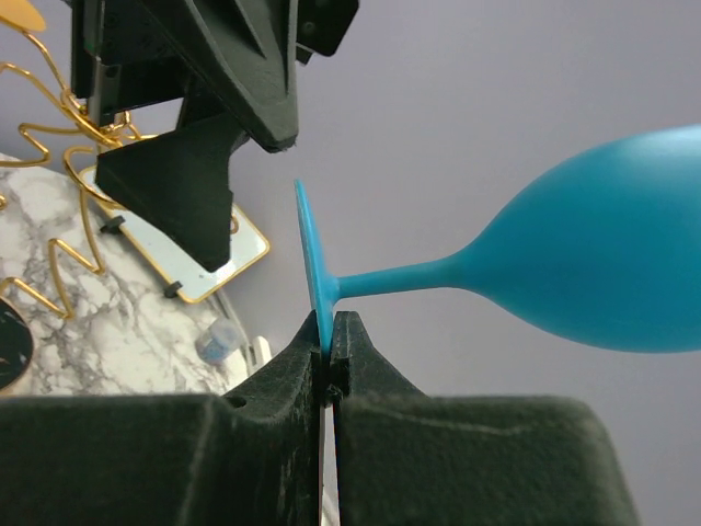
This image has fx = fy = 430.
[request] Quick one: depth of the point at column 169, row 16, in centimetres?
[reply] 13.0 cm
[request] Find the depth of the point at column 423, row 347. (in centimetres)
[reply] 68.6 cm
[request] Could you figure out which of the point at column 122, row 102 and the point at column 294, row 503 is farther away?
[reply] the point at column 122, row 102
[request] depth of the point at column 322, row 60
(in centimetres)
[reply] 85.7 cm
[request] How far is the point at column 451, row 99 from where the picture was taken, in centimetres?
[reply] 73.2 cm
[request] What depth does the camera see the point at column 668, row 71 at, in centimetres?
[reply] 58.1 cm
[request] Give an estimate of the distance between the point at column 169, row 16 and the point at column 322, row 60. (in centimetres)
[reply] 79.9 cm
